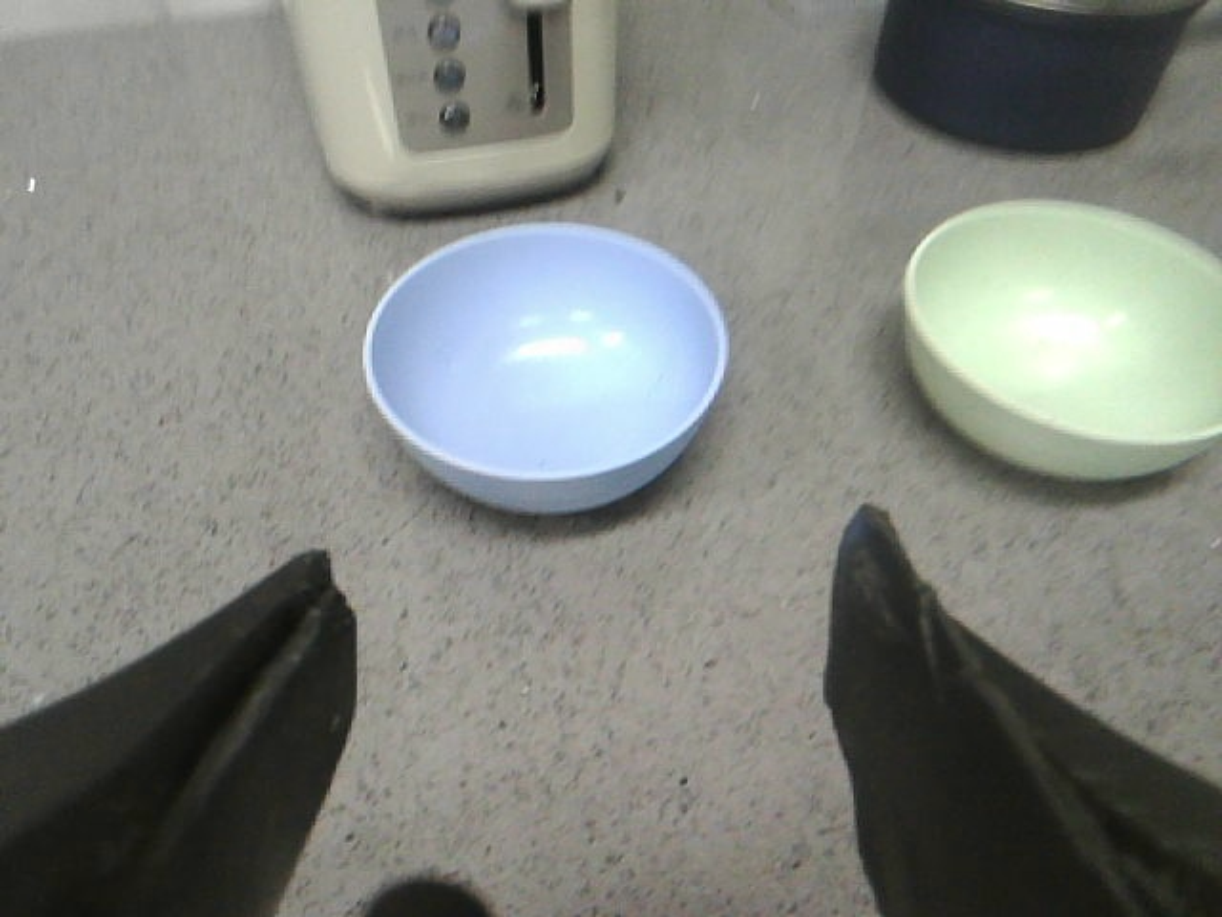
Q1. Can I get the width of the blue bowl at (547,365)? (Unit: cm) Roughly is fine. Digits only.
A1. 13

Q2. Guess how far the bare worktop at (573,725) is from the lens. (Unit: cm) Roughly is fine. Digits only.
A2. 30

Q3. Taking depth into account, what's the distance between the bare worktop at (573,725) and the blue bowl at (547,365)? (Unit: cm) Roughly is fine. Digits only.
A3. 15

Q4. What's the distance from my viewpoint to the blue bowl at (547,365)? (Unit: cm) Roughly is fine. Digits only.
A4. 39

